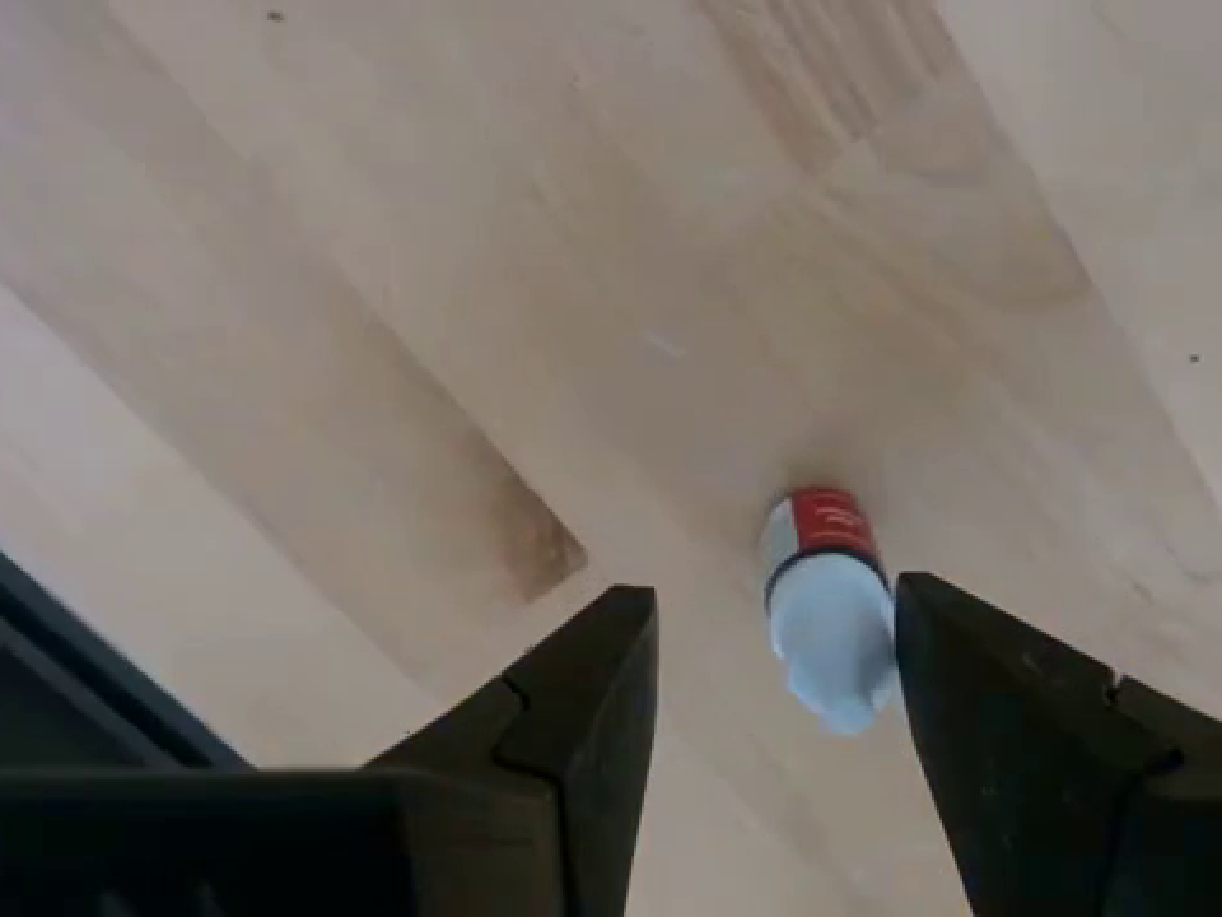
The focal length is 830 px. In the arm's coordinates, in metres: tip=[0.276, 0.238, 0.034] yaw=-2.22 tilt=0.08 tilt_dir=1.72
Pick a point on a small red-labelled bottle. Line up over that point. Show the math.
Small red-labelled bottle: at (828, 607)
Where the gripper would land: (778, 589)
Gap right in the image ~ 0.006 m
Gap up in the image ~ 0.000 m
Image right, in the arm's axes = (cos(yaw), sin(yaw)) = (cos(-2.22), sin(-2.22)) = (-0.605, -0.797)
Image up, in the arm's axes = (-sin(yaw), cos(yaw)) = (0.797, -0.605)
Move = gap right * image right + gap up * image up = 0.006 * (-0.605, -0.797) + 0.000 * (0.797, -0.605) = (-0.004, -0.005) m
New position = tip + move = (0.276, 0.238) + (-0.004, -0.005) = (0.272, 0.233) m
Length of the move = sqrt((-0.004)**2 + (-0.005)**2) = 0.006 m
Lined up to begin with (within 0.02 m)? 0.006 < 0.02, so yes
